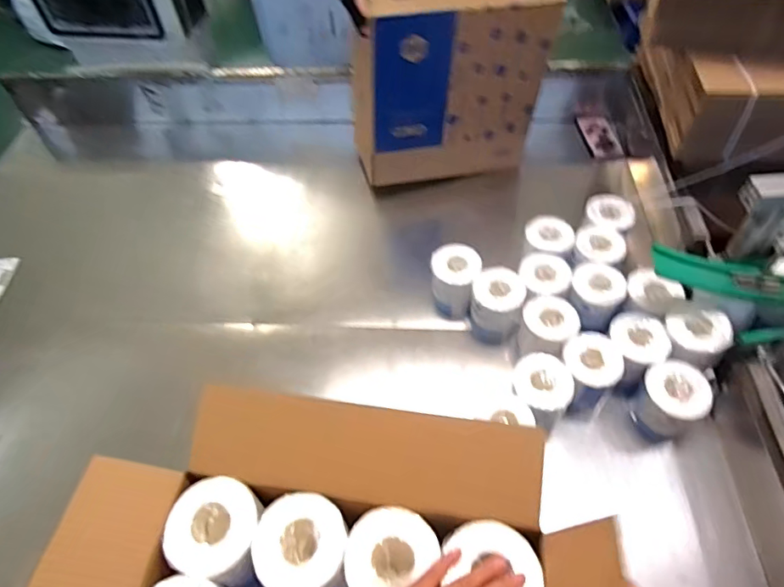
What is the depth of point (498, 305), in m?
0.978
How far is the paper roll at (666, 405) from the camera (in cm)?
87.9
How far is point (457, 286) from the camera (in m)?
1.016
